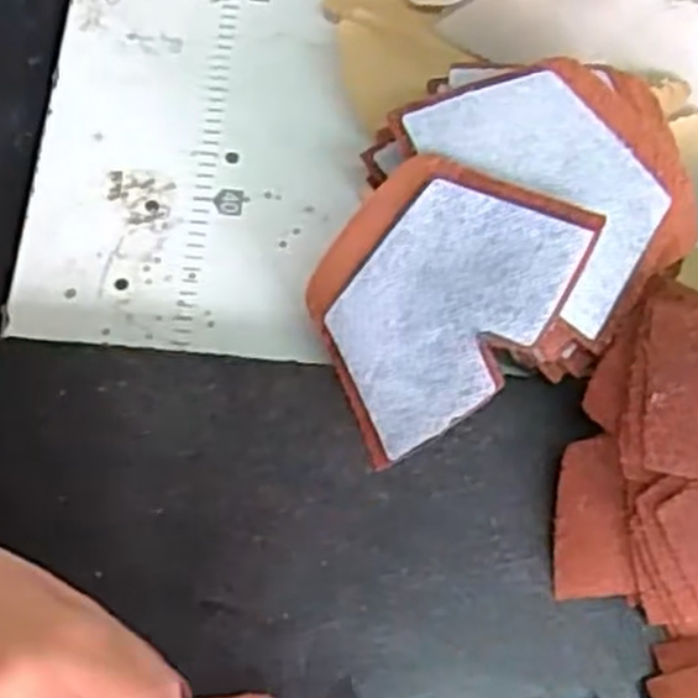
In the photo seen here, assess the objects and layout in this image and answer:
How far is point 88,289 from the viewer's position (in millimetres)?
371

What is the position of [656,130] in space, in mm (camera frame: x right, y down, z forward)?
(109, -77, 336)

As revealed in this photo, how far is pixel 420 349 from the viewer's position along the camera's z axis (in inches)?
12.93

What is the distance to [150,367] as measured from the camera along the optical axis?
348 millimetres

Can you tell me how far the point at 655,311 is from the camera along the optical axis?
31.5 centimetres

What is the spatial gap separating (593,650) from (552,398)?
90mm

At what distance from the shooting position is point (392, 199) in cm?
33.6

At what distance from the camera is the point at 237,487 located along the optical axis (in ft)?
1.099

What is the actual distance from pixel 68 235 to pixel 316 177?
0.100 metres

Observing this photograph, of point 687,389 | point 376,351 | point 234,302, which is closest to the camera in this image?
point 687,389

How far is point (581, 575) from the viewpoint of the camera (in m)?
0.324

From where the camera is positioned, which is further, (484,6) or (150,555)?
(484,6)

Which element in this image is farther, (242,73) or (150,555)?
(242,73)

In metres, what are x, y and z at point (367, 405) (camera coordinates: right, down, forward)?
(0.007, 0.020, 0.336)

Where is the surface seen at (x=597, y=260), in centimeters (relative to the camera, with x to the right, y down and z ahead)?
(8.4, -3.0, 32.2)

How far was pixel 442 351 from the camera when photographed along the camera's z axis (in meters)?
0.326

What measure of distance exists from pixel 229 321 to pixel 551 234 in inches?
5.01

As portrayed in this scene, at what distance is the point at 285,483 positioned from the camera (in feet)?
1.099

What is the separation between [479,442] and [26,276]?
0.599ft

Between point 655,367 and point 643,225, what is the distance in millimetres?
52

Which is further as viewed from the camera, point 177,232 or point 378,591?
point 177,232

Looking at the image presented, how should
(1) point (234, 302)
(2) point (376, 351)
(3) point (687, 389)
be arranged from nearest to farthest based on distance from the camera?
1. (3) point (687, 389)
2. (2) point (376, 351)
3. (1) point (234, 302)

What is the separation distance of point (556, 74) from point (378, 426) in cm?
13.9
